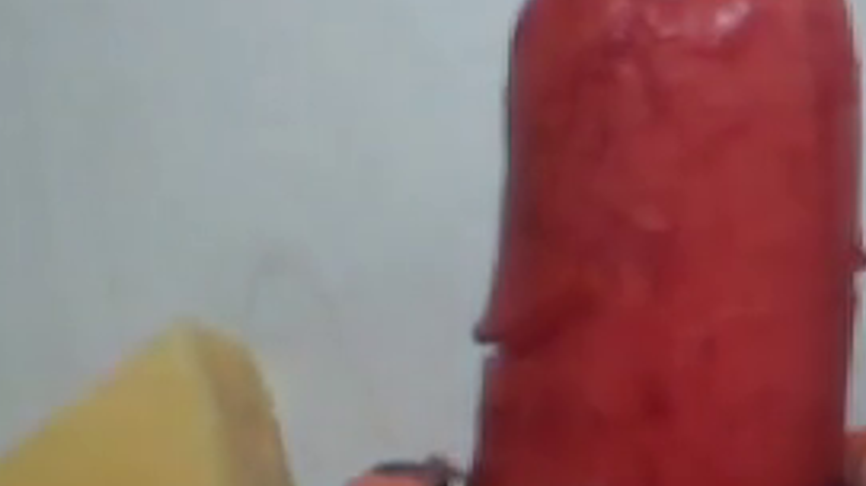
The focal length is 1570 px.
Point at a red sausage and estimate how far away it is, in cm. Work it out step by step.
Location: (682, 254)
Edges: (481, 433), (837, 461)
Apparent size = √((837 − 481)² + (461 − 433)²) = 357 px
Actual size ≈ 2.4 cm
Distance from the camera = focal length × actual size ÷ apparent size = 1570 × 2.4 ÷ 357 = 10.6 cm
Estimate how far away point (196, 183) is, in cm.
18.6
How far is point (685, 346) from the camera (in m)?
0.102
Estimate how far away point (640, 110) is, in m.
0.103
